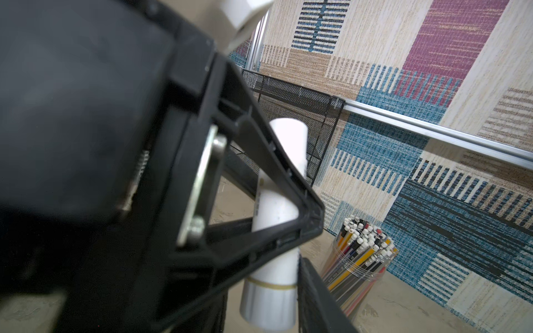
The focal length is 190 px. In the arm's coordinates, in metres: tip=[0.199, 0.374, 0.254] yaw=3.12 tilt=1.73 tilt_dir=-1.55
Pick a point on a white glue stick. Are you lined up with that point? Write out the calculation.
White glue stick: at (271, 292)
Where the gripper would land if it went straight down: (261, 271)
Gap right in the image ≈ 0.002 m
Gap up in the image ≈ -0.015 m
Image right, in the arm's axes = (cos(yaw), sin(yaw)) = (cos(3.12), sin(3.12)) = (-1.000, 0.022)
Image up, in the arm's axes = (-sin(yaw), cos(yaw)) = (-0.022, -1.000)
Move = gap right × image right + gap up × image up = 0.002 × (-1.000, 0.022) + (-0.015) × (-0.022, -1.000) = (-0.002, 0.015) m
New position = tip + move = (0.199, 0.374) + (-0.002, 0.015) = (0.197, 0.389) m
Distance to move = √((-0.002)² + 0.015²) = 0.015 m
Lined up (within 0.02 m)? 0.015 < 0.02, so yes
